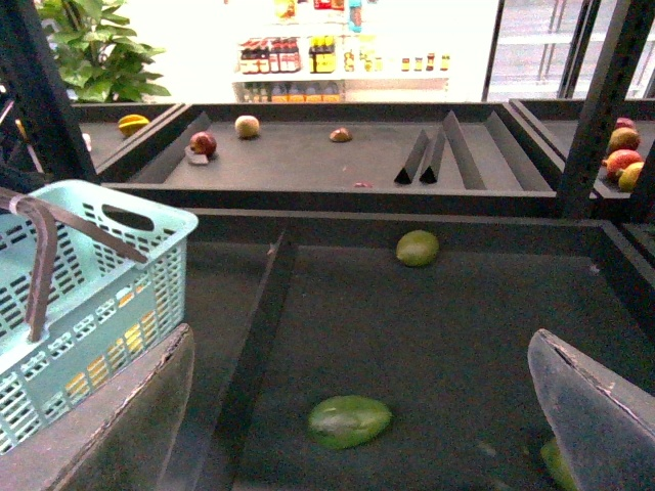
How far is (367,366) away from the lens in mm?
603

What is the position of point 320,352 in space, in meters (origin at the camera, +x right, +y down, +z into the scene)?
(-0.011, 0.158, 0.631)

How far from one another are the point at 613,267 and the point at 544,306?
0.16m

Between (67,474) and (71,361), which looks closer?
(67,474)

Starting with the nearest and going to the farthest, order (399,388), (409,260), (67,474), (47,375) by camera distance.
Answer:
(67,474), (47,375), (399,388), (409,260)

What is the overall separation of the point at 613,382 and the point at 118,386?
9.4 centimetres

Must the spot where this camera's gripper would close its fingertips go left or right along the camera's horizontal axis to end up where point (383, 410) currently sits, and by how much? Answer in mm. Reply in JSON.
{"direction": "right", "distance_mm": 60}

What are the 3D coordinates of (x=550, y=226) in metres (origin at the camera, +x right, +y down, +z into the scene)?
(0.428, -0.046, 0.781)

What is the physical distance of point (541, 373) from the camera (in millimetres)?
94

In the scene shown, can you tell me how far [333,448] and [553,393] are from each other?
448 millimetres

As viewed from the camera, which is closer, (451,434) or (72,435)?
(72,435)

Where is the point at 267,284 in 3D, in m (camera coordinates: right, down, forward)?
(-0.099, 0.056, 0.669)

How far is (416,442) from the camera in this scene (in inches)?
19.48

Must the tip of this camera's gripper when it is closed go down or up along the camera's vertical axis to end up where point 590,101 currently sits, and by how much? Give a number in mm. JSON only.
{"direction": "up", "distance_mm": 280}

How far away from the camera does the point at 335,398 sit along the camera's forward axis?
1.679 feet

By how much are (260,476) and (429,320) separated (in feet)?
1.17

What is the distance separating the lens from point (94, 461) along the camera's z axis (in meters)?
0.06

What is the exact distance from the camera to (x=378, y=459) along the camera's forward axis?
47.9 cm

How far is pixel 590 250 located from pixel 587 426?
857 millimetres

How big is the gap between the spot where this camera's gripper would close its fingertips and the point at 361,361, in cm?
53.3

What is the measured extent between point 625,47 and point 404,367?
0.60 meters

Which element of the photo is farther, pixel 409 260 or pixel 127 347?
pixel 409 260

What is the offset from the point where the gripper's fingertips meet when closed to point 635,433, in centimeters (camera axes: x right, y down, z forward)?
(4.5, 0.9, -3.1)

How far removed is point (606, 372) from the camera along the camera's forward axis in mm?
81

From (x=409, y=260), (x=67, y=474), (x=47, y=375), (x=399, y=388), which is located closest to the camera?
(x=67, y=474)

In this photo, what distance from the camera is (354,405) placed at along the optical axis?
49.6cm

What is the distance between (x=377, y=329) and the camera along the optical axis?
0.67 m
